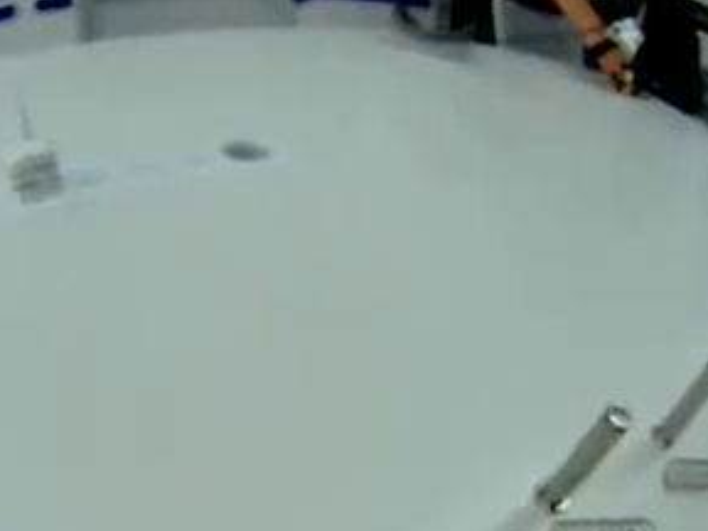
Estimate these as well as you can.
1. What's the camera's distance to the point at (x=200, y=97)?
20.9 in.
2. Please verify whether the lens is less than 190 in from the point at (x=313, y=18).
Yes.
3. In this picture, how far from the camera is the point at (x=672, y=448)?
9.3 in.
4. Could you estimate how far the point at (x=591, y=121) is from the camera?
31.5 in.
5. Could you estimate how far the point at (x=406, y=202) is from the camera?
15.4 in.
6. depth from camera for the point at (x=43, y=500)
6.1 in.
